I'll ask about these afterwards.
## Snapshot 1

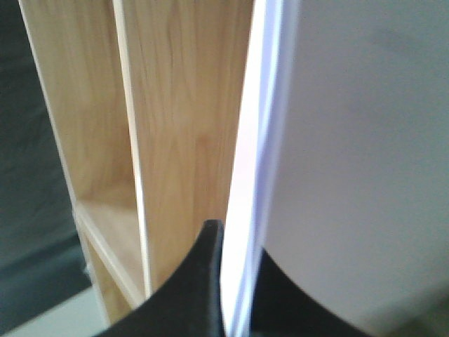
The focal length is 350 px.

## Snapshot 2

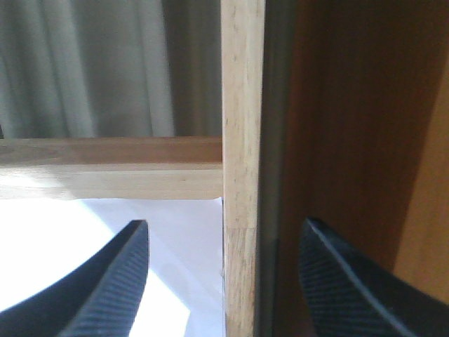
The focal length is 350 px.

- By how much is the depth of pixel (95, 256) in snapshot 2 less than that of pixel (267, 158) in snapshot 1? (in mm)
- 124 mm
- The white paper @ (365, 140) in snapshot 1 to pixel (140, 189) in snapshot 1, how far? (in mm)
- 225 mm
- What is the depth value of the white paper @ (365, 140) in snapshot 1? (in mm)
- 201 mm
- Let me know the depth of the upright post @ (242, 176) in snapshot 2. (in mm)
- 128 mm
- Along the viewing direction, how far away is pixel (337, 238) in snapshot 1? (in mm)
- 231 mm
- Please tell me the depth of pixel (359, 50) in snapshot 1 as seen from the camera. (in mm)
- 172 mm
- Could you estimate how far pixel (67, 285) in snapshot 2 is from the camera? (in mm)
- 79 mm
